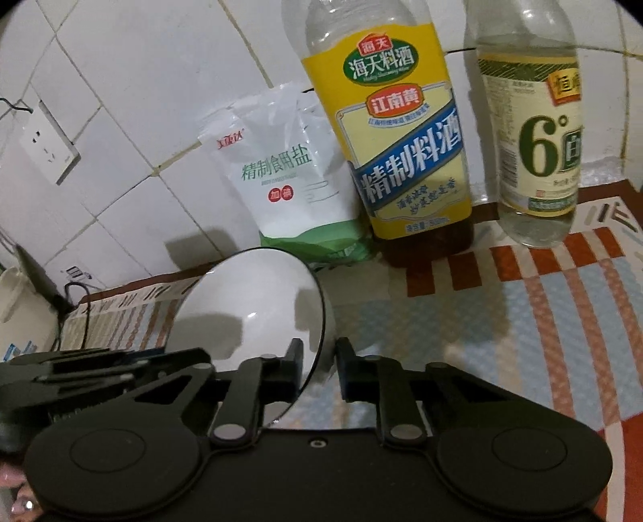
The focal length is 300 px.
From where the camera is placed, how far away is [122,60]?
0.530 ft

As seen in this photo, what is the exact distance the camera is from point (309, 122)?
0.606 feet

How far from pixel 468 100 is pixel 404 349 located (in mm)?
179

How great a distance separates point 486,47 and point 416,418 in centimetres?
17.7

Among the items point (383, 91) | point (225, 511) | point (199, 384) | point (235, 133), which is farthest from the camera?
point (235, 133)

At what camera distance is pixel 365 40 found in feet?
0.350

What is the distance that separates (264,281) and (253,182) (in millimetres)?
92

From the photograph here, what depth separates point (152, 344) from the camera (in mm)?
294

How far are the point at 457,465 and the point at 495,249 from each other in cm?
19.3

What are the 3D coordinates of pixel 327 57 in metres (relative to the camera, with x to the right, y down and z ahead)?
(0.005, -0.107, 0.116)

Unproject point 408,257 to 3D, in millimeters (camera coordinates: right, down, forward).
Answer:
(67, -15, 211)

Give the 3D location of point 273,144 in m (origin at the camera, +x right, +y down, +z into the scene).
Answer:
(-0.032, -0.099, 0.204)

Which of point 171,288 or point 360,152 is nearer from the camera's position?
point 360,152

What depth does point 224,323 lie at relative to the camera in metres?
0.191

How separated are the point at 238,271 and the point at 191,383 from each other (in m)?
0.113

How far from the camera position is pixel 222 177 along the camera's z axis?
25.8 centimetres

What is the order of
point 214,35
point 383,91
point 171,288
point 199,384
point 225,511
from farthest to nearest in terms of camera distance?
point 171,288, point 214,35, point 383,91, point 199,384, point 225,511

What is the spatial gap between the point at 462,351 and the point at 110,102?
351 millimetres

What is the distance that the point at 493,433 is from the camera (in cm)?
5.0

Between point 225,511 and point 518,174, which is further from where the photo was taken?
point 518,174

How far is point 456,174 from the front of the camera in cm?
15.8

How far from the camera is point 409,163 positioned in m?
0.155

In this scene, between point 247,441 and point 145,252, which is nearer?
point 247,441
